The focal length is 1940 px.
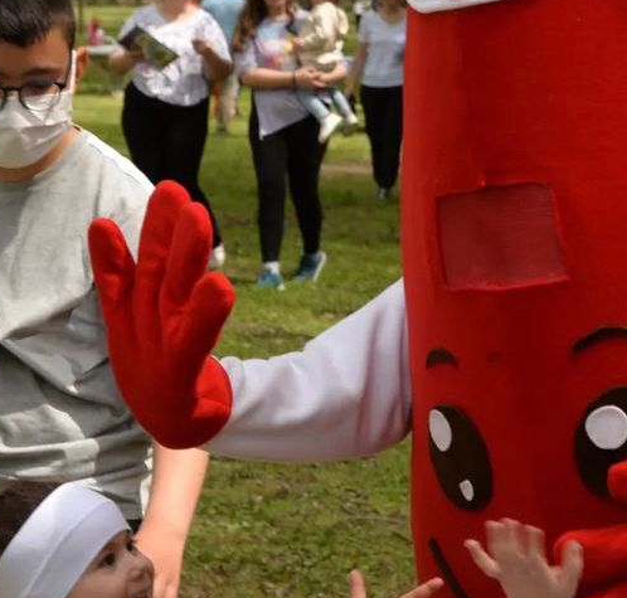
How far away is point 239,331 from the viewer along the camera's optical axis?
908 cm

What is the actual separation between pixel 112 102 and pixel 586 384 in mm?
22770

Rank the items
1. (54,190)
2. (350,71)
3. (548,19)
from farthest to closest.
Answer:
(350,71)
(54,190)
(548,19)

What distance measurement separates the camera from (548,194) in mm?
2393

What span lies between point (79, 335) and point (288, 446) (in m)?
0.43

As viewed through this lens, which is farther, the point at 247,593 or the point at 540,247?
the point at 247,593

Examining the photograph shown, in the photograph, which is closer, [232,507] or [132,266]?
[132,266]

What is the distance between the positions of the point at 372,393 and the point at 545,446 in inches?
17.1

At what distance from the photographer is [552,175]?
7.81ft

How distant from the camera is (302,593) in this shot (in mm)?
5823

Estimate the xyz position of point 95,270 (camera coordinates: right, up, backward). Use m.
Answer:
(-0.29, 0.04, -2.63)

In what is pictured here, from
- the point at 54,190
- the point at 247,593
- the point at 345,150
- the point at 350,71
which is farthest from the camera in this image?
the point at 345,150

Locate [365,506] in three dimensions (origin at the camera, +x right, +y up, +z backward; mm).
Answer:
(181, -722, -6716)

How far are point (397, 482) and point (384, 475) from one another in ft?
0.38

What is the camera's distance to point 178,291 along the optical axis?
249cm

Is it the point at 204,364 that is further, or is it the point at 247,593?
the point at 247,593

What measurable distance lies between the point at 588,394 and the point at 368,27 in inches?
445

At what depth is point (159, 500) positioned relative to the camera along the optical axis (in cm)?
293

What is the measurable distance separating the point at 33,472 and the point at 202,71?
7.19 m

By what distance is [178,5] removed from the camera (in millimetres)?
10250

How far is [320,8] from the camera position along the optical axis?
1202 cm

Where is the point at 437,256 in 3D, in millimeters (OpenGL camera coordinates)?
(162, 56, -2522)

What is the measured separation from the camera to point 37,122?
119 inches
